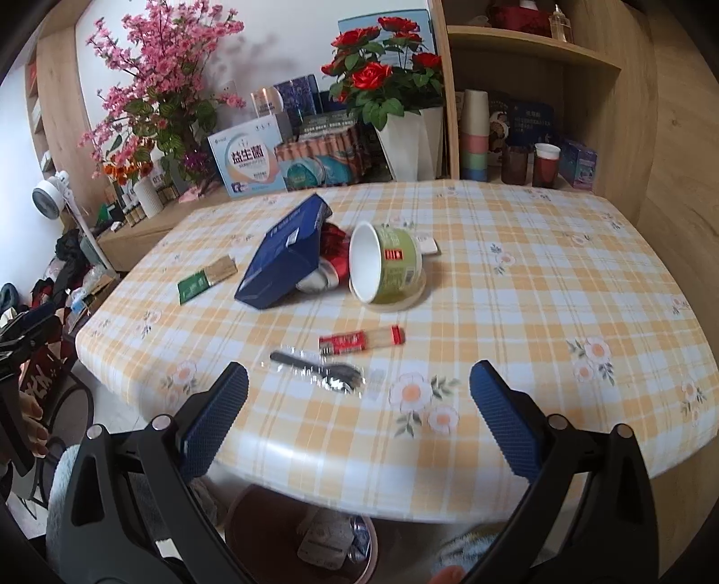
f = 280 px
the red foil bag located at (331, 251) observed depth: 35.3 centimetres
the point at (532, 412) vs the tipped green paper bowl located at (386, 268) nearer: The point at (532, 412)
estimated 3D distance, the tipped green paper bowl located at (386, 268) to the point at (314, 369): 12.5 centimetres
